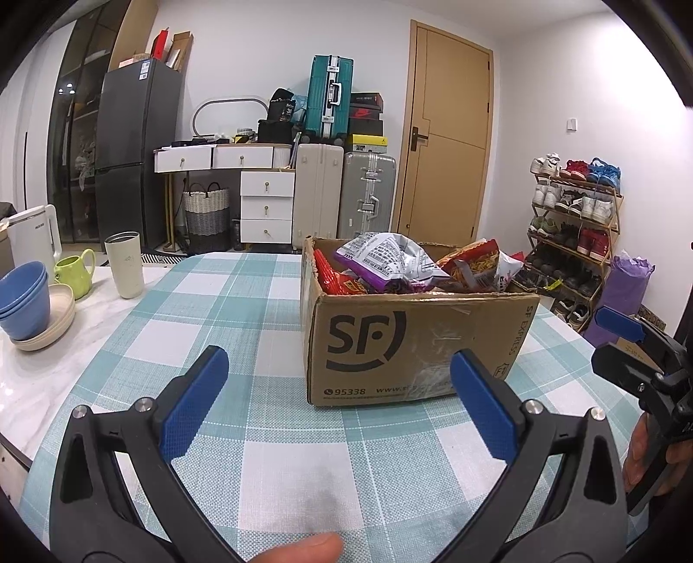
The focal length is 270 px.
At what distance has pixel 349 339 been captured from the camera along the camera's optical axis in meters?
0.206

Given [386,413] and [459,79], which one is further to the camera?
[459,79]

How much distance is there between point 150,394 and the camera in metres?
0.228

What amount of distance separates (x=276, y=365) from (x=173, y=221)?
2507 mm

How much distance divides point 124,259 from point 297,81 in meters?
2.589

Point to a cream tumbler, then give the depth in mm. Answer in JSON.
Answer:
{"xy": [126, 264], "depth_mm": 501}

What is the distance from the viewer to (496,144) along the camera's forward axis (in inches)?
120.20

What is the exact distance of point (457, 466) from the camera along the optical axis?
15.4 cm

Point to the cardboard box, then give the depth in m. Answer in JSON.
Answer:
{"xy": [412, 342], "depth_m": 0.212}

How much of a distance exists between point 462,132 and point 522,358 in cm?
358.5

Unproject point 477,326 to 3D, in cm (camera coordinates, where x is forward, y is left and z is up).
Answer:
(20.9, -12.2, -4.9)

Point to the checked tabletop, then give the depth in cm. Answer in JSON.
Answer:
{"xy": [269, 472], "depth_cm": 18.3}

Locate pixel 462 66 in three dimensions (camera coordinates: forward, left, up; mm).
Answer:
(2574, -1695, 2851)

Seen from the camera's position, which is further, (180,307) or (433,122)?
(433,122)

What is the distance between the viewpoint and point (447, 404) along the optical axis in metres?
0.273

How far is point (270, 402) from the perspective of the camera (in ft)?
0.870

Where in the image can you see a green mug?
(76, 271)

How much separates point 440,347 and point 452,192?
351.6 cm

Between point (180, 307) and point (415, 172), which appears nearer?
point (180, 307)

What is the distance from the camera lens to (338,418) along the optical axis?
0.255 metres

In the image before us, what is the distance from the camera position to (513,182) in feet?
9.021
